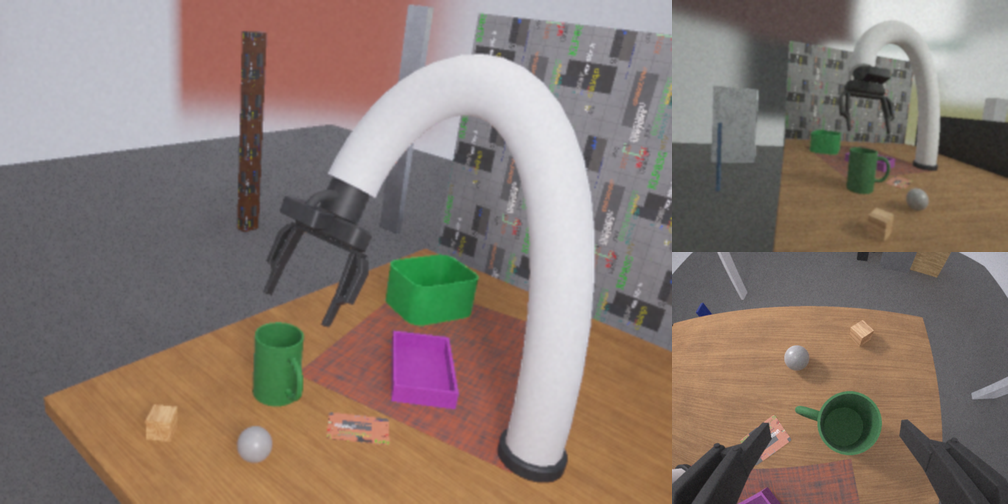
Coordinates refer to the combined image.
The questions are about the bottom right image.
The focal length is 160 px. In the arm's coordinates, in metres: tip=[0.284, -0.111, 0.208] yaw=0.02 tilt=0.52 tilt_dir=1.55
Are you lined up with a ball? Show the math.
Ball: pixel (796, 357)
Where the gripper would land: (833, 432)
Offset right in the image ≈ -0.057 m
Offset up in the image ≈ 0.117 m
Image right, in the arm's axes = (cos(yaw), sin(yaw)) = (cos(0.02), sin(0.02)) = (1.000, 0.020)
Image up, in the arm's axes = (-sin(yaw), cos(yaw)) = (-0.020, 1.000)
Move = offset right × image right + offset up × image up = -0.057 × (1.000, 0.020) + 0.117 × (-0.020, 1.000) = (-0.059, 0.116) m
Goal = tip + move = (0.284, -0.111) + (-0.059, 0.116) = (0.225, 0.005) m
Length of the move = √((-0.059)² + 0.116²) = 0.130 m
Lined up (within 0.02 m)? 0.130 ≥ 0.02, so no
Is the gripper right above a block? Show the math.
Block: pixel (861, 332)
Where the gripper would land: (833, 432)
Offset right in the image ≈ 0.053 m
Offset up in the image ≈ 0.172 m
Image right, in the arm's axes = (cos(yaw), sin(yaw)) = (cos(0.02), sin(0.02)) = (1.000, 0.020)
Image up, in the arm's axes = (-sin(yaw), cos(yaw)) = (-0.020, 1.000)
Move = offset right × image right + offset up × image up = 0.053 × (1.000, 0.020) + 0.172 × (-0.020, 1.000) = (0.050, 0.173) m
Goal = tip + move = (0.284, -0.111) + (0.050, 0.173) = (0.334, 0.062) m
Length of the move = √(0.050² + 0.173²) = 0.180 m
Lined up (within 0.02 m)? 0.180 ≥ 0.02, so no
